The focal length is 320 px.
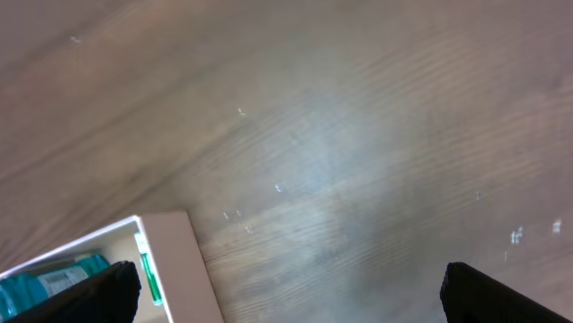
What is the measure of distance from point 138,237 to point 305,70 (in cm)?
31.2

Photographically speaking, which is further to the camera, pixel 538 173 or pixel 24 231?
pixel 24 231

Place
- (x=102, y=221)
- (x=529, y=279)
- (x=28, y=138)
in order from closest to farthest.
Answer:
(x=529, y=279) < (x=102, y=221) < (x=28, y=138)

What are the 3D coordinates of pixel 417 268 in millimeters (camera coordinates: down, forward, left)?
(121, 359, -149)

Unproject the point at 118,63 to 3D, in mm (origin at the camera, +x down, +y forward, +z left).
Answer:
(-143, 463, 244)

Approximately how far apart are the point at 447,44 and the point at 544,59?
0.339 feet

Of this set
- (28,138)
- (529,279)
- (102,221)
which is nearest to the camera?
(529,279)

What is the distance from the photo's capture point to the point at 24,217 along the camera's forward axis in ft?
1.54

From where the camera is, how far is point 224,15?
0.44 meters

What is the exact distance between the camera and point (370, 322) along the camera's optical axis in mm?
363

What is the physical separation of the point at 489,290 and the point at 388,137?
32.0 centimetres

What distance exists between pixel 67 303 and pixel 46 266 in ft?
1.38

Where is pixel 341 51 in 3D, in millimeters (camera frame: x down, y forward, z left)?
(-137, 400, -69)

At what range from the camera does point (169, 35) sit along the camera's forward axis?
1.477 ft

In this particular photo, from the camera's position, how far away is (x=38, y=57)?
0.49 meters

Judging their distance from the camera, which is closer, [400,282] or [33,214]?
[400,282]

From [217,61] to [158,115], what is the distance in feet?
0.36

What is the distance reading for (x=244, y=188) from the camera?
0.41 m

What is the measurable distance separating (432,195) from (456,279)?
11.87 inches

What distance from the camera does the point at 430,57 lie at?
1.242 ft

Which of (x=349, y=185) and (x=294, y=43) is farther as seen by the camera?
(x=294, y=43)

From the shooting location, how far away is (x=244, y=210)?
0.40m

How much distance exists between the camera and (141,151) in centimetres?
44.1
